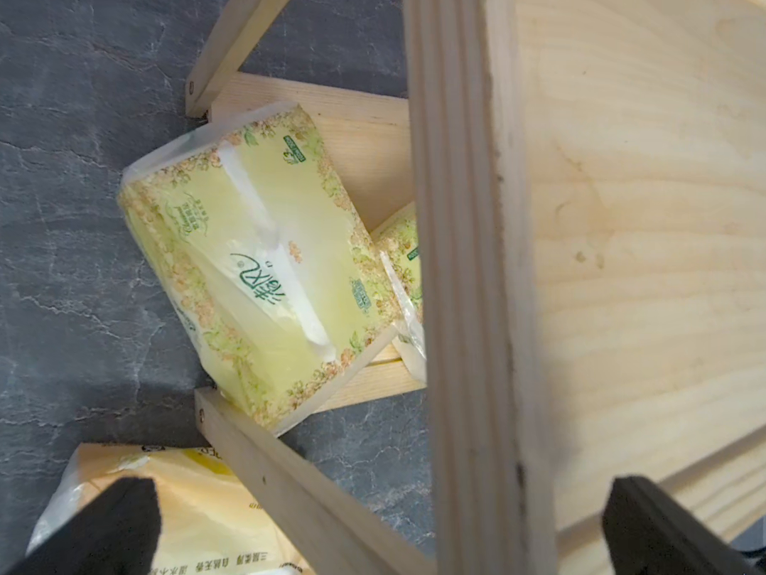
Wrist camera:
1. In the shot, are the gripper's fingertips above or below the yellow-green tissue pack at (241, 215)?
Below.
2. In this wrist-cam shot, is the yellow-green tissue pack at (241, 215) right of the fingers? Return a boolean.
false
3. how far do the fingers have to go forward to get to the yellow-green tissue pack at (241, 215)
Approximately 5.5 in.
